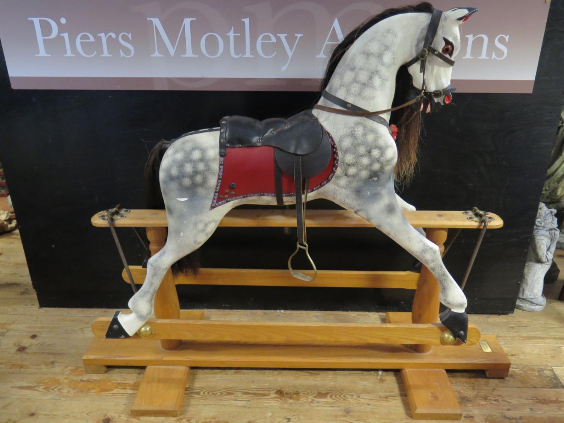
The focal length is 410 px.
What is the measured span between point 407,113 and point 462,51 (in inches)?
19.2

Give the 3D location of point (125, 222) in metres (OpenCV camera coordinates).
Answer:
(-0.62, 0.04, 1.60)

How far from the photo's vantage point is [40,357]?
1946mm

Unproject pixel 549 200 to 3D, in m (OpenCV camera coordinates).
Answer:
(1.67, -0.07, 2.53)

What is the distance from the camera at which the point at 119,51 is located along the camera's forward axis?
1724mm

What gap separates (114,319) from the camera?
160 cm

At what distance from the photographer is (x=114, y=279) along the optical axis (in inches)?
89.0

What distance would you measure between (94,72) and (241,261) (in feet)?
3.75

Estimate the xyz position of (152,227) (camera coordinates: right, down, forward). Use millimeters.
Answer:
(-525, 64, 1636)

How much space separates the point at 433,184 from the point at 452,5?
0.78 m

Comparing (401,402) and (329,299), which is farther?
(329,299)

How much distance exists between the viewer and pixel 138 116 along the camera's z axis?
1.86 metres

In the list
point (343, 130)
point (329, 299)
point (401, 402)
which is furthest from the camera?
point (329, 299)

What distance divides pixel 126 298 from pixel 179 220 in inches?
44.0

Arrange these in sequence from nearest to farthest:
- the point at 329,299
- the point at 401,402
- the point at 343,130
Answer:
the point at 343,130
the point at 401,402
the point at 329,299

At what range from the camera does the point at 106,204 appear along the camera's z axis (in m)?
2.07

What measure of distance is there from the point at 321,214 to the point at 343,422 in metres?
0.84

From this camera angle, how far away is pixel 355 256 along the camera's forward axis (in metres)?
2.17

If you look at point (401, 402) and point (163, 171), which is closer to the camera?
point (163, 171)

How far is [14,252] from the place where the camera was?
9.49 feet

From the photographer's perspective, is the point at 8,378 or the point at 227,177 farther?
the point at 8,378

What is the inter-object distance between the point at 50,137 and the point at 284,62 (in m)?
1.16

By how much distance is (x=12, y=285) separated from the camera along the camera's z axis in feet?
8.21
